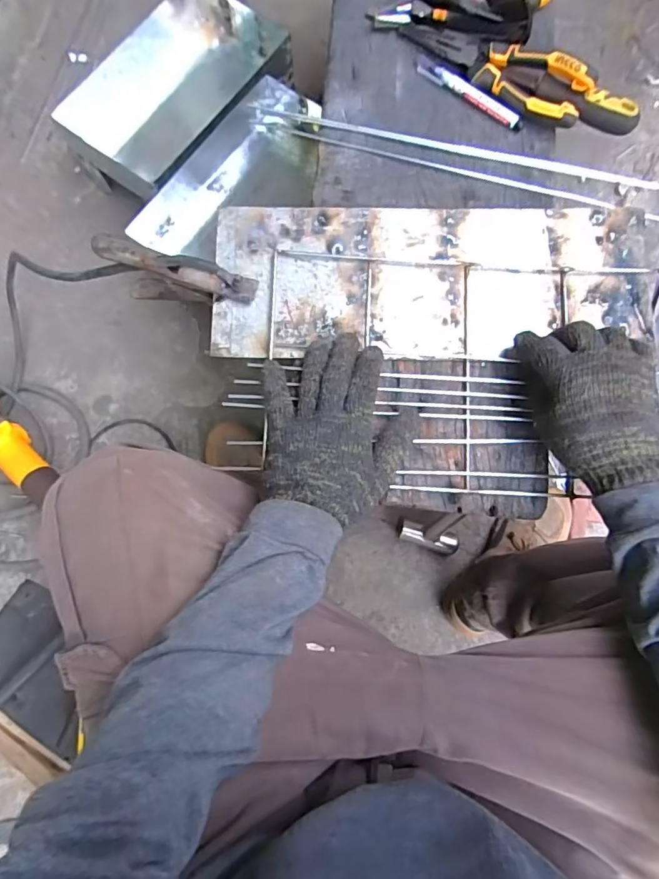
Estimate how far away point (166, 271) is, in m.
0.486
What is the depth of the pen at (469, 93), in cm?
51.0
